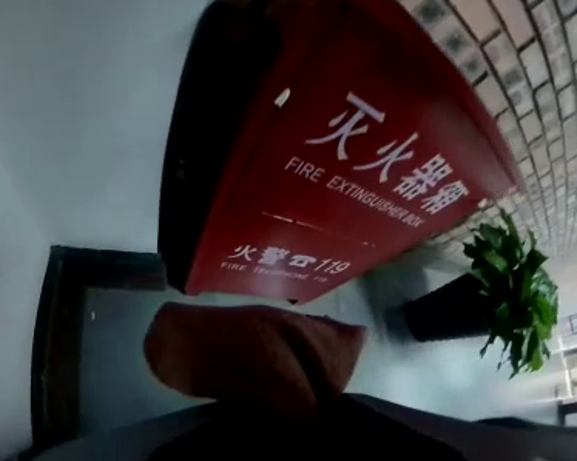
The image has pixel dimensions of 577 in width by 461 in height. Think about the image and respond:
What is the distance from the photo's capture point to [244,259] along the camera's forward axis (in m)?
0.41

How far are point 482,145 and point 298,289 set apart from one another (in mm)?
461

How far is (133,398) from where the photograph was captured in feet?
1.12

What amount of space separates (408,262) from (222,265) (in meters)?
1.00

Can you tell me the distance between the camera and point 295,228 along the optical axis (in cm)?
33.7

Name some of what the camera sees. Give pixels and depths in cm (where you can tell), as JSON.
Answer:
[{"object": "red box", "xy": [337, 173], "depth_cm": 25.2}, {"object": "rust-red cloth", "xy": [252, 352]}, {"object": "green plant", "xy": [514, 289], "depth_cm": 50.4}]

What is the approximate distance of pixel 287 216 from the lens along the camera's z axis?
0.31m

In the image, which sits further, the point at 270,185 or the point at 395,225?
the point at 395,225

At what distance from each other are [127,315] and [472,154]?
2.154 feet

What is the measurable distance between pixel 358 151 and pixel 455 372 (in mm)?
1293

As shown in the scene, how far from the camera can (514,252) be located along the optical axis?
1.838 ft

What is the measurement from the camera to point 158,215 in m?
0.32

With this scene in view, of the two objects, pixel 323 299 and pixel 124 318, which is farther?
pixel 323 299

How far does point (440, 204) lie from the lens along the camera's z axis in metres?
0.30

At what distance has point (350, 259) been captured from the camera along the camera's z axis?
43.7 centimetres

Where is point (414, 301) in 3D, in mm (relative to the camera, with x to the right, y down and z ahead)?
(571, 304, 930)

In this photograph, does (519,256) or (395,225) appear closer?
(395,225)

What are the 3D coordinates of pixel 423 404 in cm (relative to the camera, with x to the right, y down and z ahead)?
(55.5, 68.9, 68.4)
